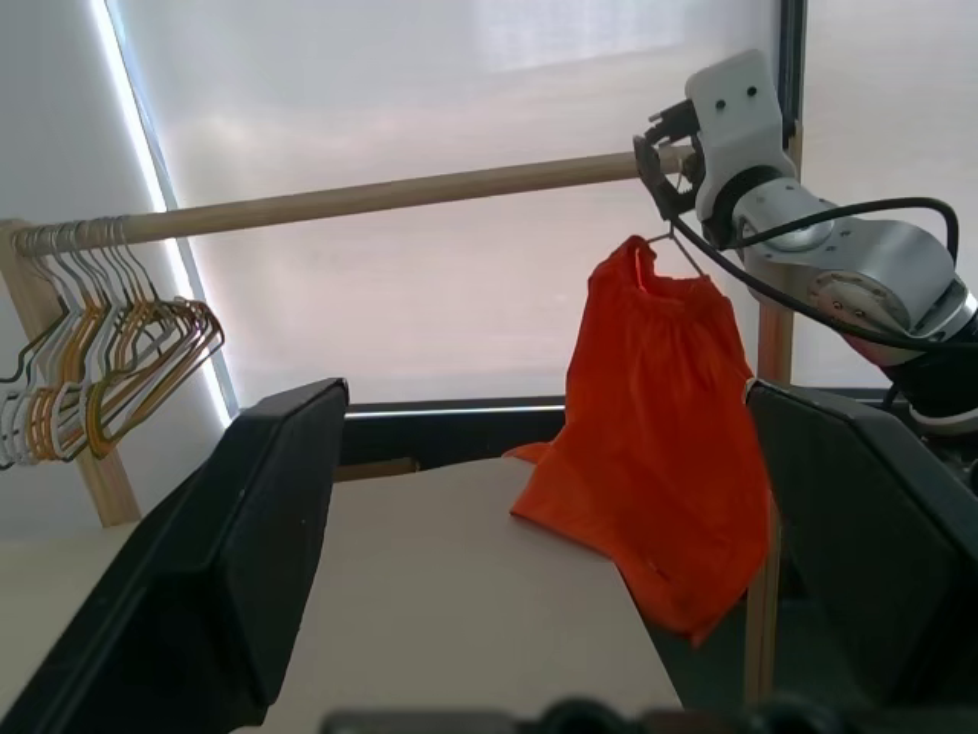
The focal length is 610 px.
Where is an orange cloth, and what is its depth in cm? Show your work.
Position in the image: (653, 477)
Endpoints: (609, 557), (731, 305)
Size in pixels = √((731 − 609)² + (557 − 305)²) = 280 px
Real size ≈ 25.9 cm
Depth = focal length × real size ÷ size in pixels = 610 × 25.9 ÷ 280 = 56.4 cm
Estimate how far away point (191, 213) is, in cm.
62.4
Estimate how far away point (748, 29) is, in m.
1.032
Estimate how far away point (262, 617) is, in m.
0.069
